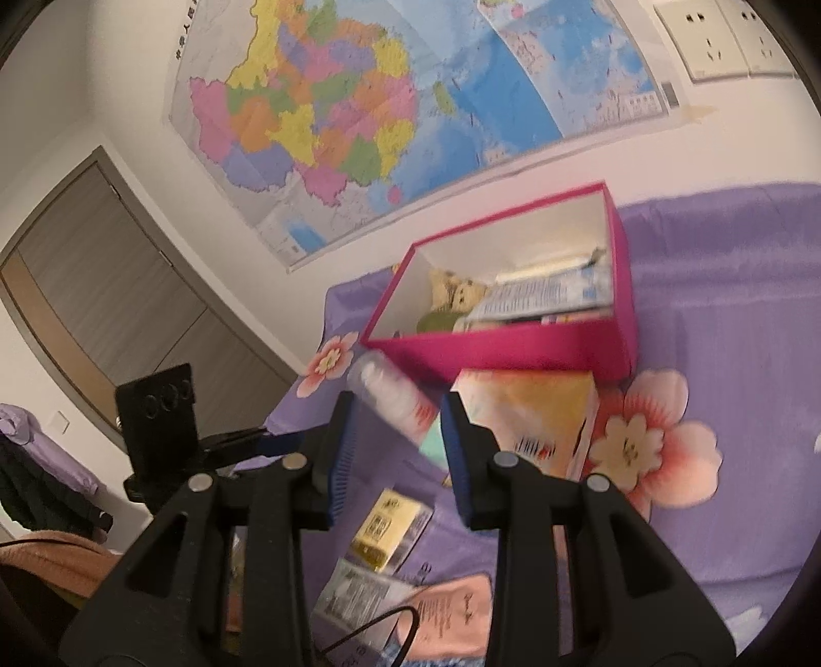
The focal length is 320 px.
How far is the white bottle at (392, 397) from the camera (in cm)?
30.0
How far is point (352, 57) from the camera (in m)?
0.30
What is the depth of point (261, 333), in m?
1.50
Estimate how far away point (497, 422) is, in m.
0.22
